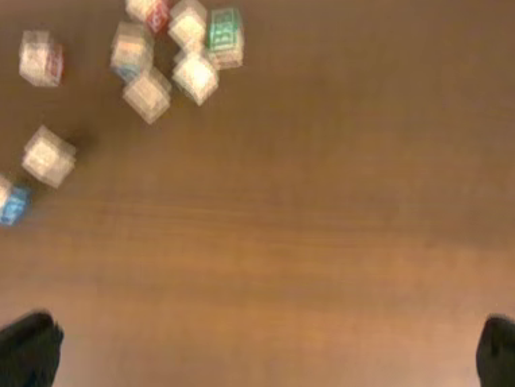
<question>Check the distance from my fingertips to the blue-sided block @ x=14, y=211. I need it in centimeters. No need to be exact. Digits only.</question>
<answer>43</answer>
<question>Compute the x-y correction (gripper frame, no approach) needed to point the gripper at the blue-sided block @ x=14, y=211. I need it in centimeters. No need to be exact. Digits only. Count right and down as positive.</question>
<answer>-26, 14</answer>
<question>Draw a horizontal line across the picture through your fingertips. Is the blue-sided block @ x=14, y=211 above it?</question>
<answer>yes</answer>
